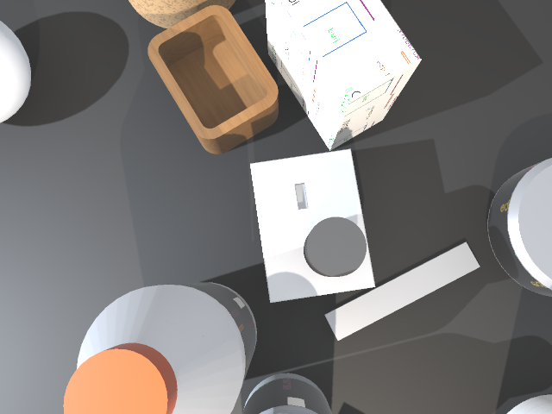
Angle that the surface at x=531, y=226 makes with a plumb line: 90°
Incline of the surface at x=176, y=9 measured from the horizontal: 87°
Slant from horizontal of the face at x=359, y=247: 0°
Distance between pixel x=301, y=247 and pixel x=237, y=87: 126 millimetres
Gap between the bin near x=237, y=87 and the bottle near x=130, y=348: 84 millimetres
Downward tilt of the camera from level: 81°
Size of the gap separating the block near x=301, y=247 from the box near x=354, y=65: 14 millimetres
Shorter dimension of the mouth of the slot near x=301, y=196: 6 millimetres
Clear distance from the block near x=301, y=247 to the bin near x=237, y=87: 28 millimetres
